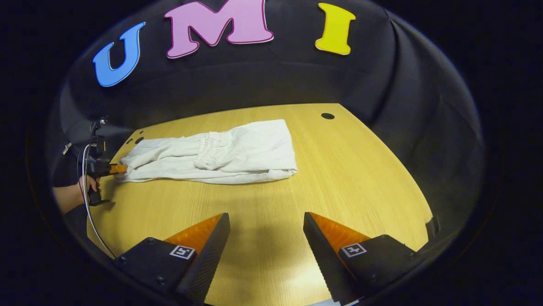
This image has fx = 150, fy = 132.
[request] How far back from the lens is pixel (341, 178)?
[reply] ~12.4 inches
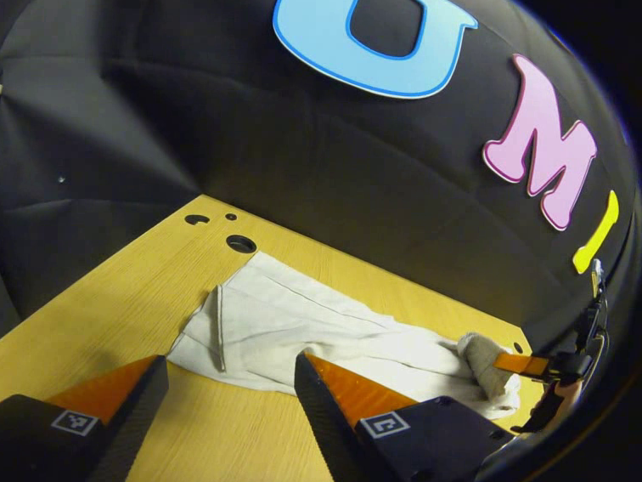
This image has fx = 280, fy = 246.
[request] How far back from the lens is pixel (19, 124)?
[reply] ~7.7 inches
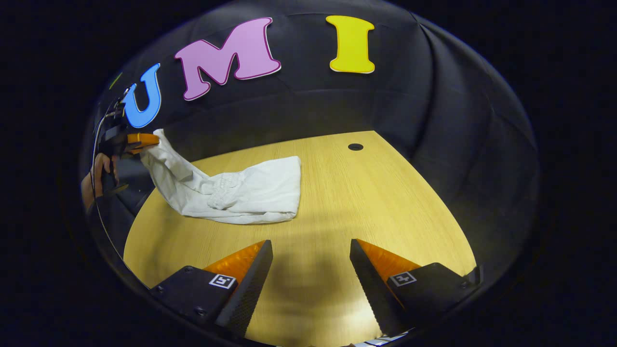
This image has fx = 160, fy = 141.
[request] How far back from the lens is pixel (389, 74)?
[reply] ~15.2 inches
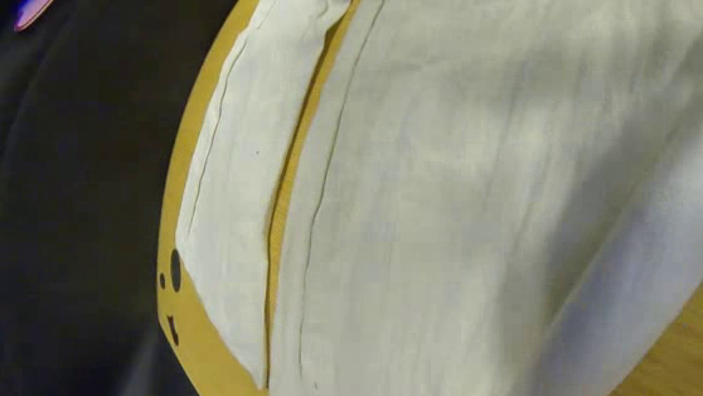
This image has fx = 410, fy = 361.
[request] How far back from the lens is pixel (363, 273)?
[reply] ~6.9 inches
